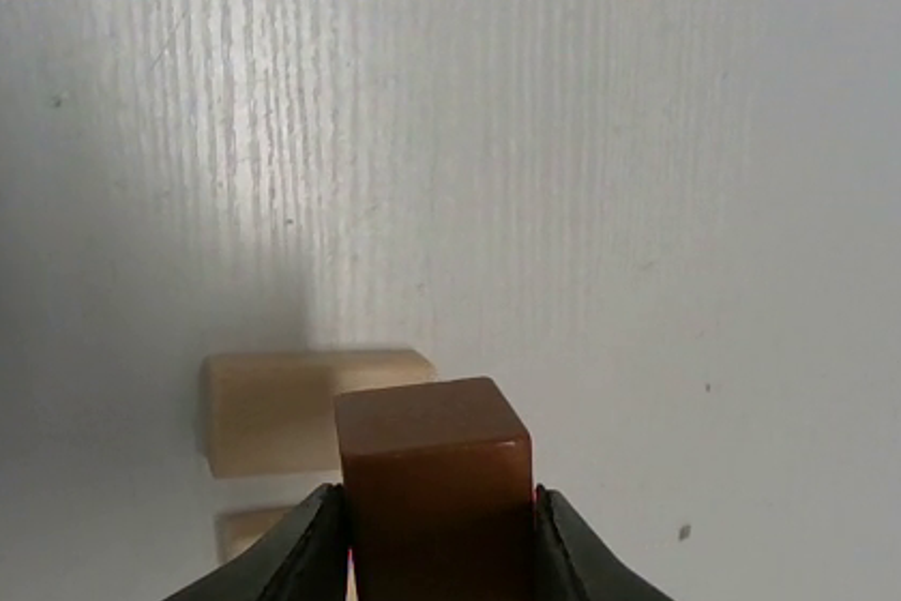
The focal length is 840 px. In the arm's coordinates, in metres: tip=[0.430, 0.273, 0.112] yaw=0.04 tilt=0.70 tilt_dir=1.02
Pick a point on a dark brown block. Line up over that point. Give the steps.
Dark brown block: pixel (436, 451)
Going straight down, the gripper lands at: (441, 503)
Offset right in the image ≈ -0.005 m
Offset up in the image ≈ 0.015 m
Image right, in the arm's axes = (cos(yaw), sin(yaw)) = (cos(0.04), sin(0.04)) = (0.999, 0.040)
Image up, in the arm's axes = (-sin(yaw), cos(yaw)) = (-0.040, 0.999)
Move = offset right * image right + offset up * image up = -0.005 * (0.999, 0.040) + 0.015 * (-0.040, 0.999) = (-0.006, 0.015) m
Goal = tip + move = (0.430, 0.273) + (-0.006, 0.015) = (0.424, 0.288) m
Length of the move = sqrt((-0.006)^2 + 0.015^2) = 0.016 m
Lined up to begin with (within 0.02 m)? 0.016 < 0.02, so yes
